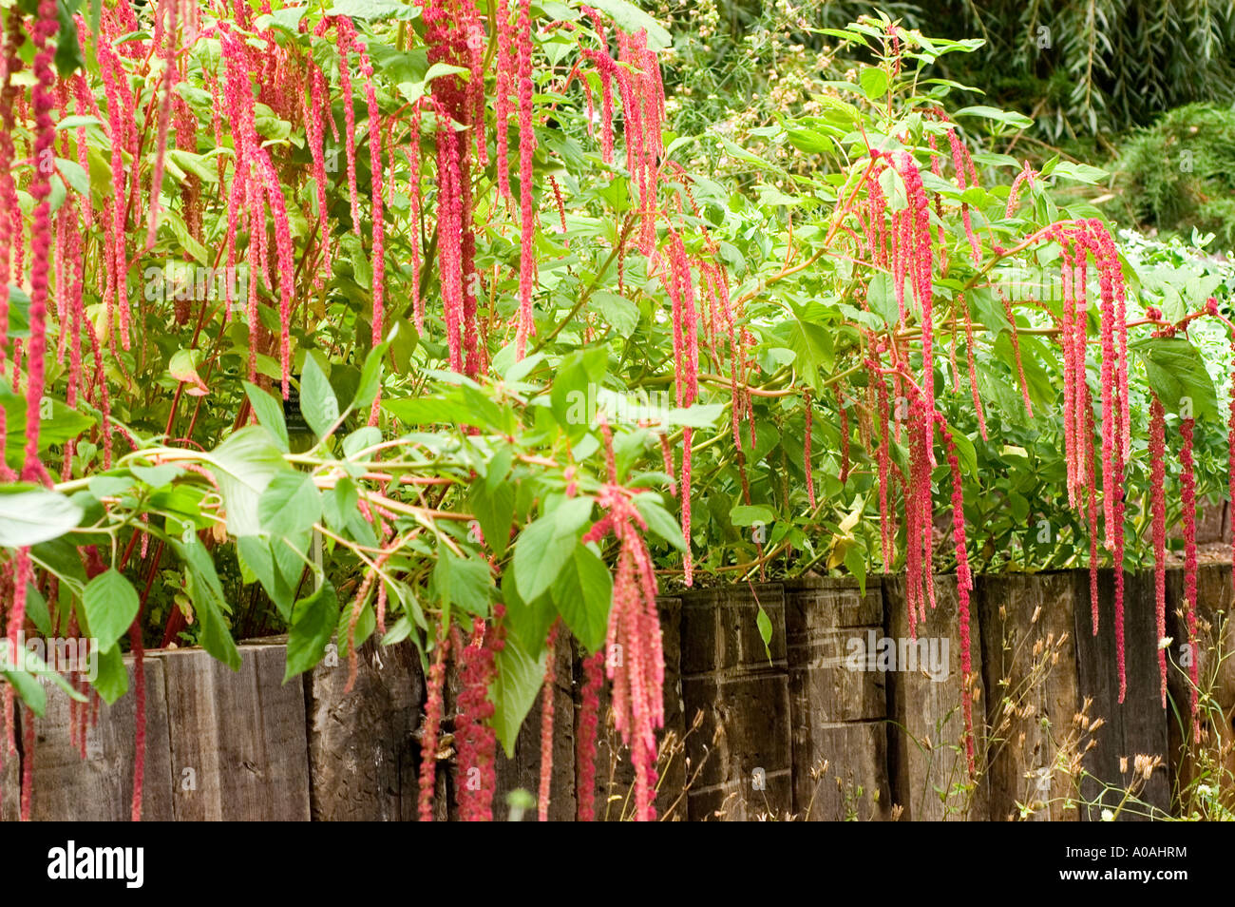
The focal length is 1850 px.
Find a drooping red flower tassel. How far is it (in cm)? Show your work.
Position in the image: (962, 588)
Edges: (940, 415), (972, 776)
Apparent size = √((972 - 940)² + (776 - 415)²) = 362 px
Physical size ≈ 43.1 cm
Distance from the camera = focal length × physical size / apparent size = 1850 × 43.1 / 362 = 220.3 cm
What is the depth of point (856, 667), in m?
2.866
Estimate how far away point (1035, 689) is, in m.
3.021
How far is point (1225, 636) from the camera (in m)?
3.247
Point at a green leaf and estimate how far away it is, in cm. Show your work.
Position in the image: (208, 602)
Edges: (188, 543), (231, 668)
Apparent size = √((231 - 188)² + (668 - 543)²) = 132 px
Physical size ≈ 12.9 cm
Distance from the camera = focal length × physical size / apparent size = 1850 × 12.9 / 132 = 180.8 cm
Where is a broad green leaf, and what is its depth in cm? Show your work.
Position in the image: (514, 691)
Edges: (506, 755), (522, 644)
Apparent size = √((522 - 506)² + (755 - 644)²) = 112 px
Physical size ≈ 10.8 cm
Distance from the camera = focal length × physical size / apparent size = 1850 × 10.8 / 112 = 178.4 cm
